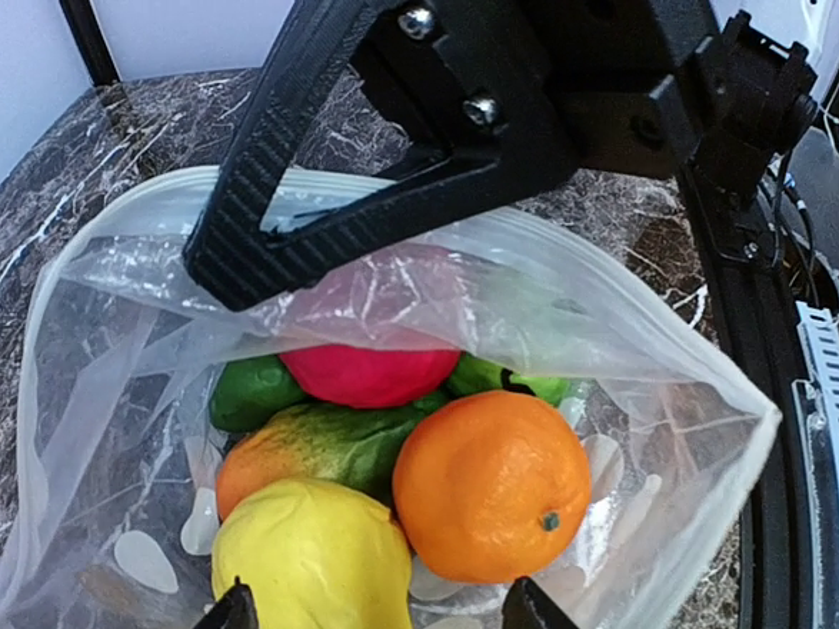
To crop away whatever lies beyond the orange ball, on the side opposite the green-yellow fruit at x=318, y=549, which edge of the image would you trim, right or left? Answer in JSON.
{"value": "right"}

To line the green-yellow fruit at x=318, y=549 up vertically with the orange ball in the picture, must the green-yellow fruit at x=318, y=549 slide to the right? Answer in JSON.
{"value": "yes"}

